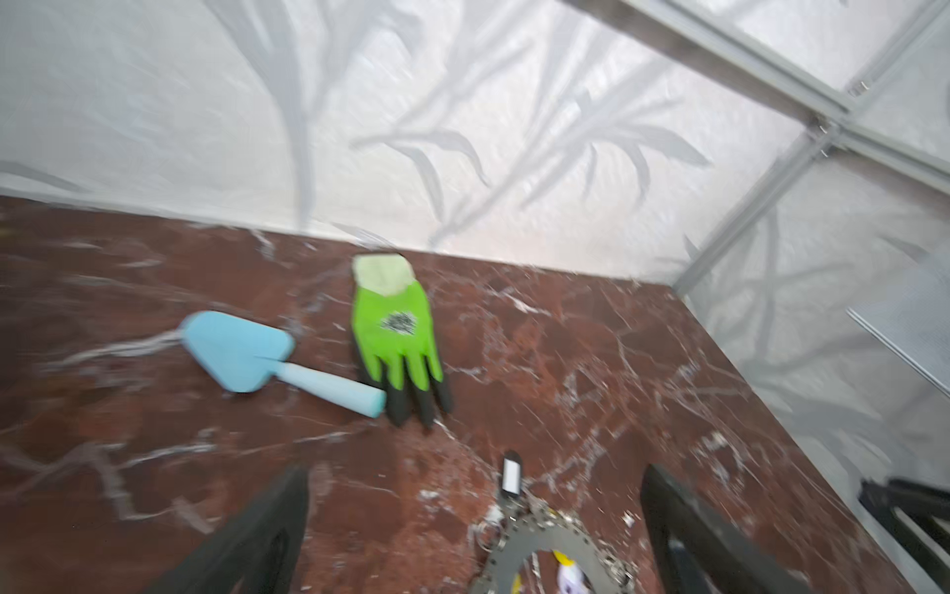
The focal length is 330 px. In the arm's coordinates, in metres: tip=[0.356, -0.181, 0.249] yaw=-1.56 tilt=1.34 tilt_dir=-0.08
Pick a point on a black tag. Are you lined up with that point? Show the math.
Black tag: pixel (511, 475)
Spot straight below the gripper: below the picture
Error right in the picture ~ 0.129 m
Error up in the picture ~ 0.111 m
Picture right, in the arm's axes = (cos(yaw), sin(yaw)) = (cos(-1.56), sin(-1.56)) = (0.011, -1.000)
Picture up, in the arm's axes = (-sin(yaw), cos(yaw)) = (1.000, 0.011)
Move = error right * picture right + error up * picture up = 0.129 * (0.011, -1.000) + 0.111 * (1.000, 0.011) = (0.112, -0.128) m
Goal = tip + move = (0.356, -0.181) + (0.112, -0.128) = (0.468, -0.309) m
Length of the move = sqrt(0.112**2 + (-0.128)**2) = 0.170 m
Lined up (within 0.02 m)? 0.170 >= 0.02, so no
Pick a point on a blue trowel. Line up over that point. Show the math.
Blue trowel: pixel (241, 354)
Spot straight below the gripper: below the picture
Error right in the picture ~ -0.158 m
Error up in the picture ~ 0.177 m
Picture right, in the arm's axes = (cos(yaw), sin(yaw)) = (cos(-1.56), sin(-1.56)) = (0.011, -1.000)
Picture up, in the arm's axes = (-sin(yaw), cos(yaw)) = (1.000, 0.011)
Move = error right * picture right + error up * picture up = -0.158 * (0.011, -1.000) + 0.177 * (1.000, 0.011) = (0.175, 0.160) m
Goal = tip + move = (0.356, -0.181) + (0.175, 0.160) = (0.531, -0.021) m
Length of the move = sqrt(0.175**2 + 0.160**2) = 0.237 m
Lined up before moving (within 0.02 m)? 0.237 >= 0.02, so no
